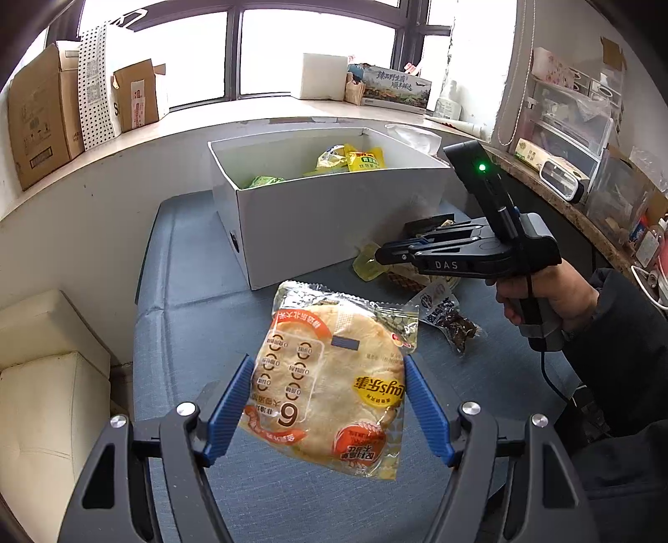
estimated depth of pixel (162, 273)	0.28 metres
pixel (125, 161) to pixel (276, 421) depth separation	0.22 metres
closer to viewer pixel (343, 282) vs pixel (310, 380)	Pixel (310, 380)
Euclidean pixel (276, 421)–pixel (162, 273)	0.27 metres
closer to viewer pixel (387, 368) vs pixel (153, 344)	Pixel (387, 368)
pixel (153, 344) distance from pixel (343, 282)	0.22 metres
distance from pixel (310, 380) to pixel (387, 368)	0.03 metres
